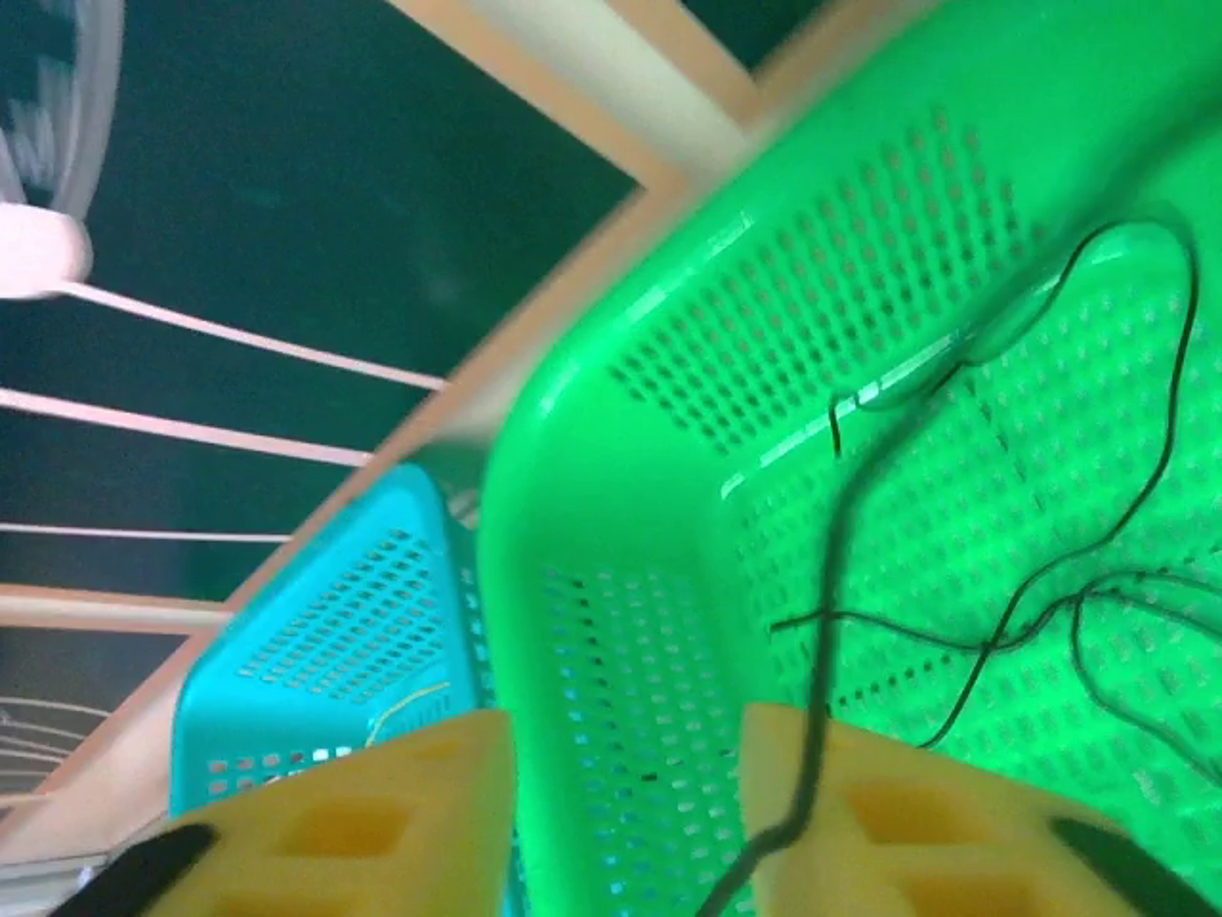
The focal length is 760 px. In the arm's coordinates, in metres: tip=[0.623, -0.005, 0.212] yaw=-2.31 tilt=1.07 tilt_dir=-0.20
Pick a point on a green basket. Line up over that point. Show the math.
Green basket: at (913, 230)
Spot straight below the gripper: (1056, 752)
Gap right in the picture ≈ 0.007 m, after correcting for the viewing angle (in raw pixels, the point is left of the landing spot)
Gap up in the picture ≈ 0.148 m
Picture right, in the arm's axes = (cos(yaw), sin(yaw)) = (cos(-2.31), sin(-2.31)) = (-0.674, -0.739)
Picture up, in the arm's axes = (-sin(yaw), cos(yaw)) = (0.739, -0.674)
Move = gap right × picture right + gap up × picture up = 0.007 × (-0.674, -0.739) + 0.148 × (0.739, -0.674) = (0.105, -0.105) m
Goal = tip + move = (0.623, -0.005) + (0.105, -0.105) = (0.728, -0.110) m
Length of the move = √(0.105² + (-0.105)²) = 0.148 m
Lined up before moving (within 0.02 m)? 0.148 ≥ 0.02, so no
